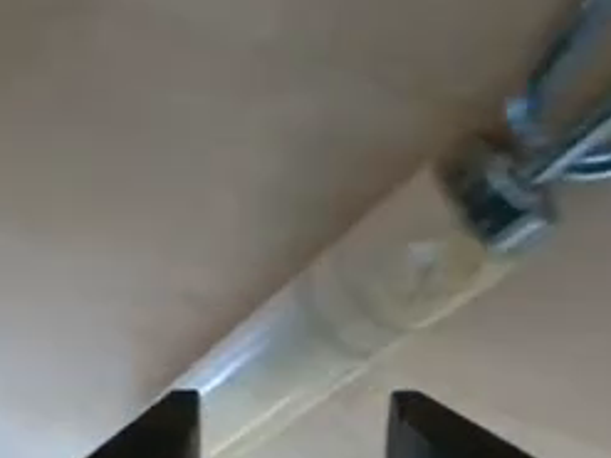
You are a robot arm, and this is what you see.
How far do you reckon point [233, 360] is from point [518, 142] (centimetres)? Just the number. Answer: 5.7
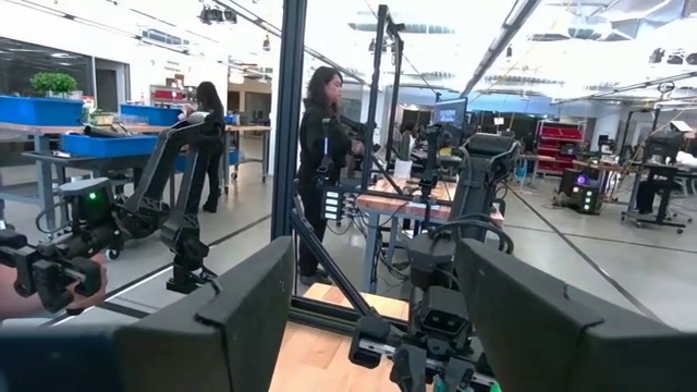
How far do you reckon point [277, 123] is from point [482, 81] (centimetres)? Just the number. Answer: 481.7
